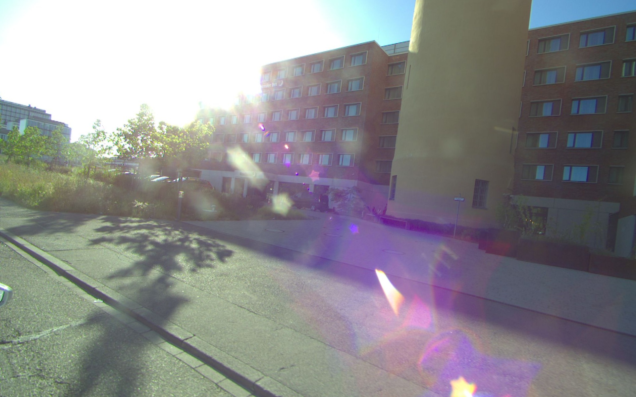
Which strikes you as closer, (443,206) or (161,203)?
(161,203)

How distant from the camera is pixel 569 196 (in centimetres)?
3002

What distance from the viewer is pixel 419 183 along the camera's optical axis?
2314 centimetres

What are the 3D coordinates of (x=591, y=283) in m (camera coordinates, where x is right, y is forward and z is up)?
(7.24, 8.69, -1.96)

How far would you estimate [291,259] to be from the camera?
789 centimetres

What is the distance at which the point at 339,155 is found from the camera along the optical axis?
40878mm

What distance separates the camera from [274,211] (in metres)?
17.4

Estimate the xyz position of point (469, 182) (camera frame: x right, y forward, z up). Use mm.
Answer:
(10012, 21751, 1608)

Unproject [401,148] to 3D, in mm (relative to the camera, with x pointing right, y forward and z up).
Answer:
(6361, 25182, 4398)

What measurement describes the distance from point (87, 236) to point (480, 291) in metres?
8.90

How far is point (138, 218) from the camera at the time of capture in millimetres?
11450

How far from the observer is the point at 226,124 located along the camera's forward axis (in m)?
54.8

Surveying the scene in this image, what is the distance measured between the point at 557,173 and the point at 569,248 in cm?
2441

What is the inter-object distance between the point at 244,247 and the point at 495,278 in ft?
21.4

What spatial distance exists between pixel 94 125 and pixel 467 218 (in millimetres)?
31499

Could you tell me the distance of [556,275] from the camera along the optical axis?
9494 mm

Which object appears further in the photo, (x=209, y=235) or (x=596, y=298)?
(x=209, y=235)

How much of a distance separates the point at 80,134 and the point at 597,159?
4565 cm

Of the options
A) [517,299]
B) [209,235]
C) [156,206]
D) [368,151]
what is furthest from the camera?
[368,151]

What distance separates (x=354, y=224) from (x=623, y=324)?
14690 millimetres

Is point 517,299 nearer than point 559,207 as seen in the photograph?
Yes

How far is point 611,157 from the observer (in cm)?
2846

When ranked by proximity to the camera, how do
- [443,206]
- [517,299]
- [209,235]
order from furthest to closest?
1. [443,206]
2. [209,235]
3. [517,299]
